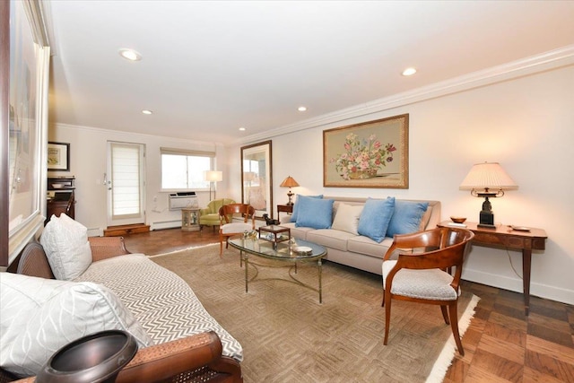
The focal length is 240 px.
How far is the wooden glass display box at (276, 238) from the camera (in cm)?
285.9
